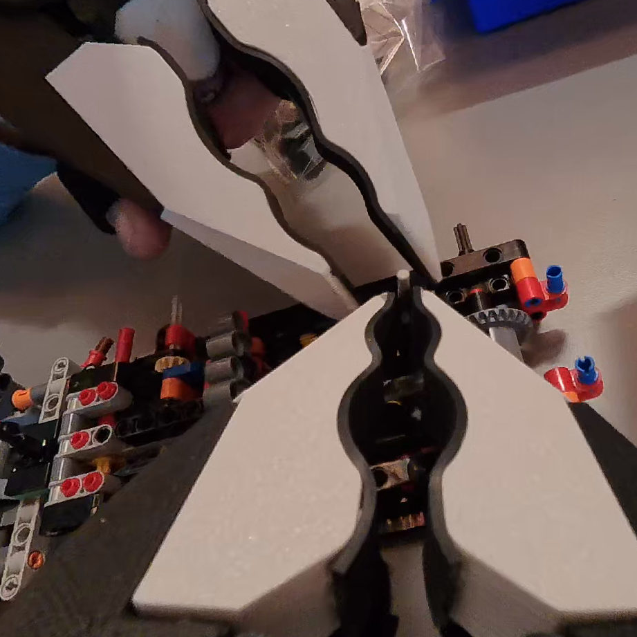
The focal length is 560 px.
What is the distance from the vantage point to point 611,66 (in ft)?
0.783

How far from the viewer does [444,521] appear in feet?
0.231

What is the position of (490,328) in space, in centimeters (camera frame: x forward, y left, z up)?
(16.6, -5.6, -0.4)

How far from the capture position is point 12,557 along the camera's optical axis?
192 mm

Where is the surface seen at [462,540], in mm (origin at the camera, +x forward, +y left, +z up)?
(68, -19, -29)

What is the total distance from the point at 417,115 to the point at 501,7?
0.223 ft

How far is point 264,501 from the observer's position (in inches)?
3.03

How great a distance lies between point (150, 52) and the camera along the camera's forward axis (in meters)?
0.150

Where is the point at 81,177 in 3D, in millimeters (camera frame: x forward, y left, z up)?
(180, 66, 40)

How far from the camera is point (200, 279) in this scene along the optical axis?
27.1 cm

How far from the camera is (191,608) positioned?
65 millimetres

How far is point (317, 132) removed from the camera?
0.488ft

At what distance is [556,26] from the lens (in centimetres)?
26.8
